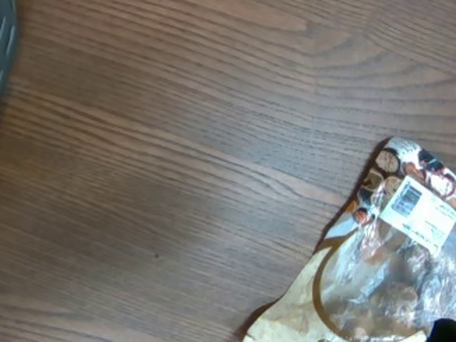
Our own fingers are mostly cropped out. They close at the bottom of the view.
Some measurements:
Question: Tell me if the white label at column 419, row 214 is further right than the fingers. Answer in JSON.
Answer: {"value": true}

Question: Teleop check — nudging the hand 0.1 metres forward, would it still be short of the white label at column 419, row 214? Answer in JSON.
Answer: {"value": true}

